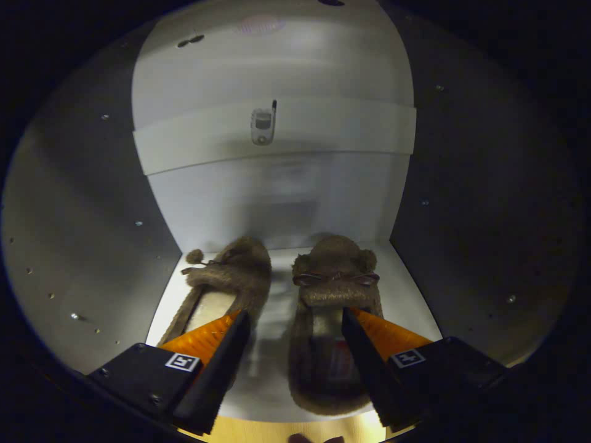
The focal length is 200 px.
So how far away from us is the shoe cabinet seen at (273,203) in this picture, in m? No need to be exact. 0.24 meters.
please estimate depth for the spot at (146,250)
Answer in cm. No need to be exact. 20 centimeters.
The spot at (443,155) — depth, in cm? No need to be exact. 15 centimeters.
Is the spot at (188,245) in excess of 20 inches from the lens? No.
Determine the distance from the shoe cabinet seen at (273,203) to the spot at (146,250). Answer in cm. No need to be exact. 18 centimeters.
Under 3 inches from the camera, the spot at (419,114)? No.
